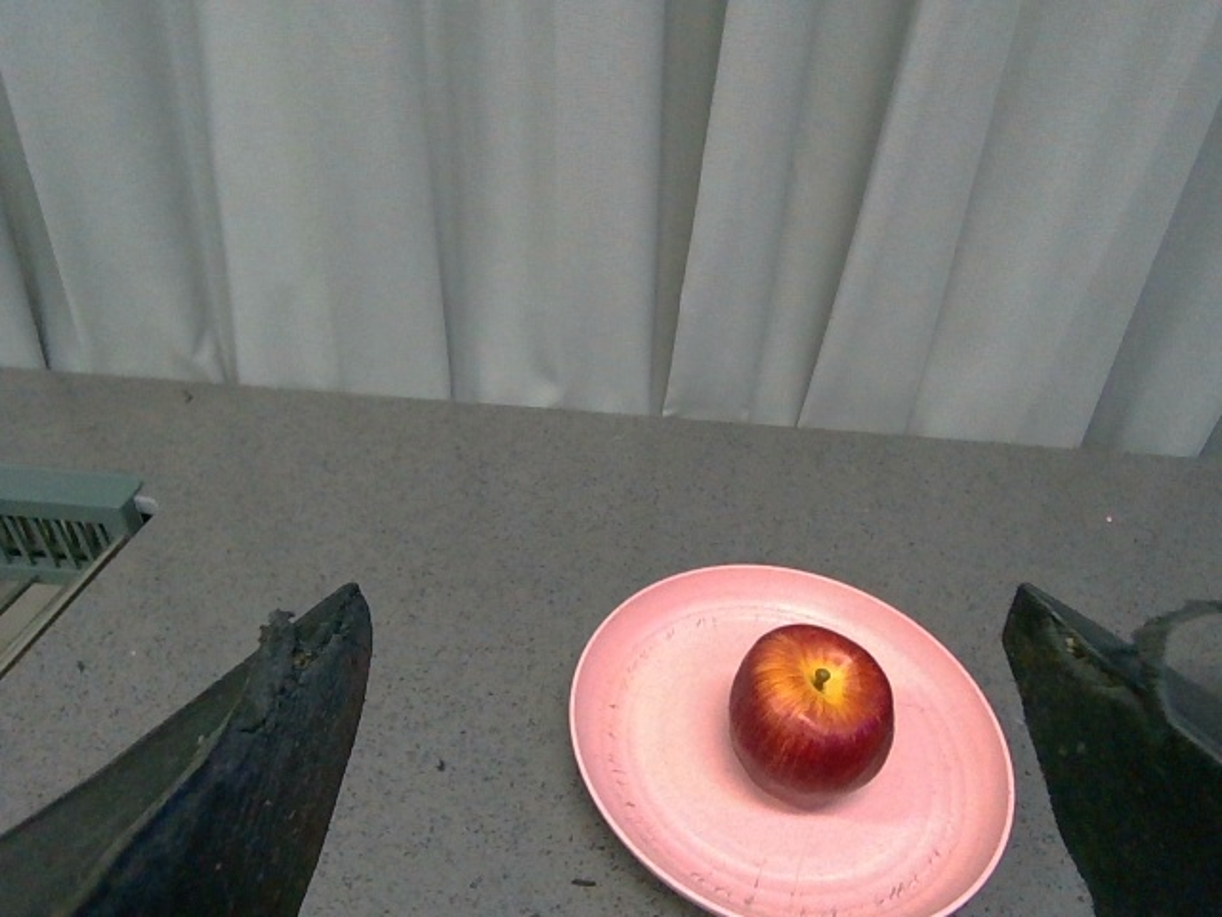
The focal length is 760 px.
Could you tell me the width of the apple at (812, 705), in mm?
74 mm
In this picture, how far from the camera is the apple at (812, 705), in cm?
34.5 cm
